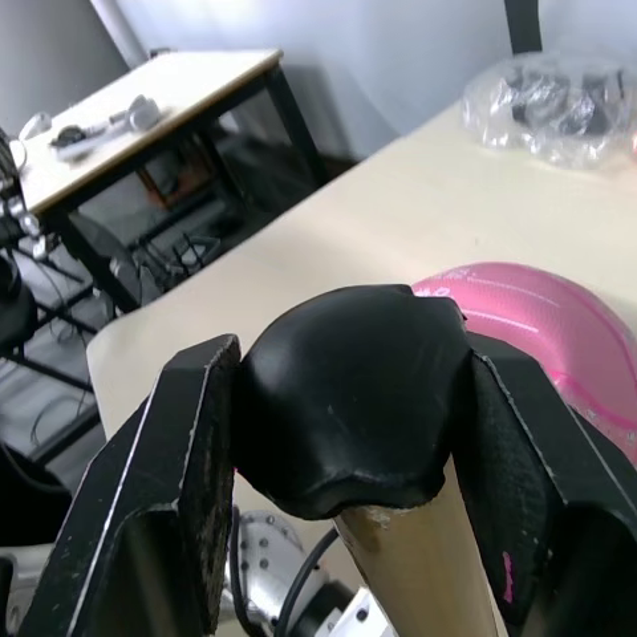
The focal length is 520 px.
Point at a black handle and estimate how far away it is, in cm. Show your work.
Pixel: (348, 397)
Edge pixels: (232, 402), (469, 402)
Apparent span = 469 - 232 = 237 px
Physical span: about 3.8 cm
Distance from the camera = focal length * physical span / apparent span = 520 * 3.8 / 237 = 8.3 cm
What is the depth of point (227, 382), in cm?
8.6
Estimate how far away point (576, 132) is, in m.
0.58
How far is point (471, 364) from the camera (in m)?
0.08
